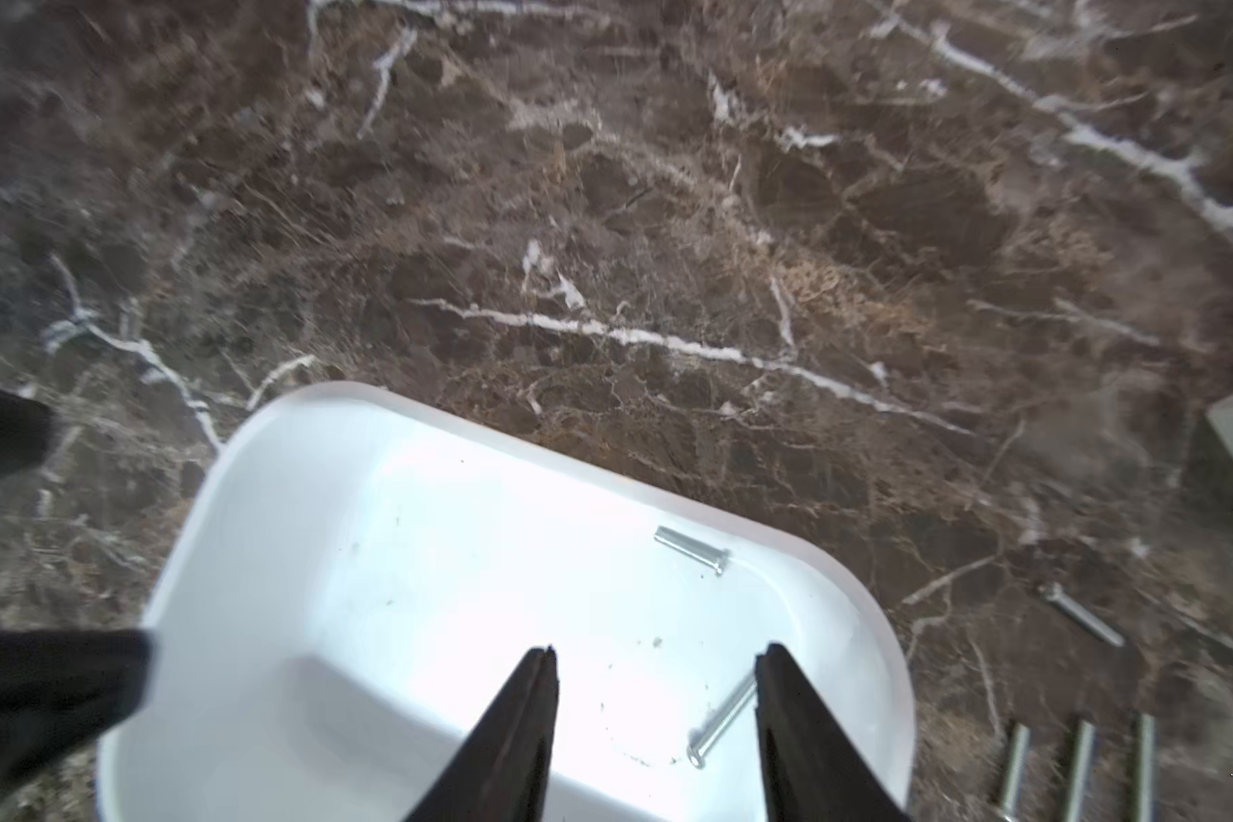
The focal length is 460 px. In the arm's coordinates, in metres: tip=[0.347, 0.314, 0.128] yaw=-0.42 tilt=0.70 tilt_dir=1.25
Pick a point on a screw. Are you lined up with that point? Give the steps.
Screw: pixel (1049, 592)
Spot straight below the gripper: (673, 597)
Error right in the picture ≈ 0.159 m
Error up in the picture ≈ 0.004 m
Picture right, in the arm's axes = (cos(yaw), sin(yaw)) = (cos(-0.42), sin(-0.42)) = (0.913, -0.408)
Picture up, in the arm's axes = (-sin(yaw), cos(yaw)) = (0.408, 0.913)
Move = error right × picture right + error up × picture up = 0.159 × (0.913, -0.408) + 0.004 × (0.408, 0.913) = (0.147, -0.061) m
Target = tip + move = (0.347, 0.314) + (0.147, -0.061) = (0.494, 0.253) m
Distance to move = √(0.147² + (-0.061)²) = 0.159 m
Lined up (within 0.02 m)? 0.159 ≥ 0.02, so no
